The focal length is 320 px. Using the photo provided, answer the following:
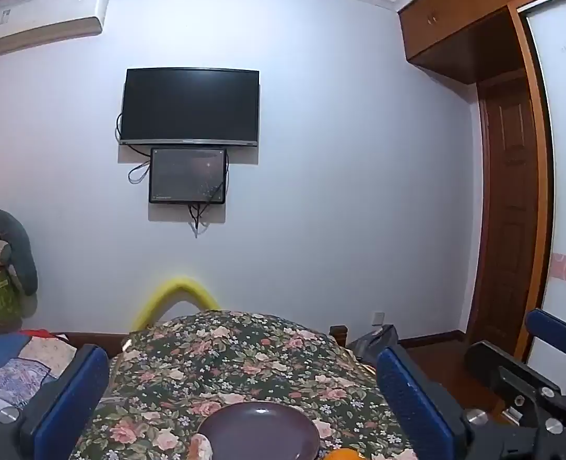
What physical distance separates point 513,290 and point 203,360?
2060mm

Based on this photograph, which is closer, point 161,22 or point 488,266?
point 161,22

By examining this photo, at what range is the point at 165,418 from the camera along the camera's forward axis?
1.472 ft

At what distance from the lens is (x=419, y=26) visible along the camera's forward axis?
1.718m

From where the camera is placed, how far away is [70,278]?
1.489 metres

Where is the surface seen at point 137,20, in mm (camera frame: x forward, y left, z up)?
(1481, 812, 1284)

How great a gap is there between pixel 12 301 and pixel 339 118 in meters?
2.174

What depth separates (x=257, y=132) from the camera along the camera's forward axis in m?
1.650

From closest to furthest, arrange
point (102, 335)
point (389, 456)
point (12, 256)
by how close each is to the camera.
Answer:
point (389, 456), point (102, 335), point (12, 256)

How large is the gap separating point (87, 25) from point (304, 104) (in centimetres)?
138.9

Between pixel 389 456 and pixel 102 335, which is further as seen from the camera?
pixel 102 335

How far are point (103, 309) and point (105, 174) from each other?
2.489 ft

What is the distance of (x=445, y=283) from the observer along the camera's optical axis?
2.178 meters

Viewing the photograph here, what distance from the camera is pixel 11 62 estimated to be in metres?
1.268

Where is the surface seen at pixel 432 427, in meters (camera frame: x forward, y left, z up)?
(0.073, -0.045, -0.055)

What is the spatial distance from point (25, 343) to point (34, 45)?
1.775m

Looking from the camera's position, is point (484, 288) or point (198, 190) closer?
point (198, 190)

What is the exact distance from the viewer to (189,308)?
65.52 inches

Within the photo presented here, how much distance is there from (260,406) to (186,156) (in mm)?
1332

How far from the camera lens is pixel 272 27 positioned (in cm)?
169.8

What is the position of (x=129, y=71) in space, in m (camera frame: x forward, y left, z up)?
(1.435, 0.788, 0.873)

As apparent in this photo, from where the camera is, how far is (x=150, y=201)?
1.542 meters

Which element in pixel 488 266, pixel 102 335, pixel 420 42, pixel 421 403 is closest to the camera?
pixel 421 403
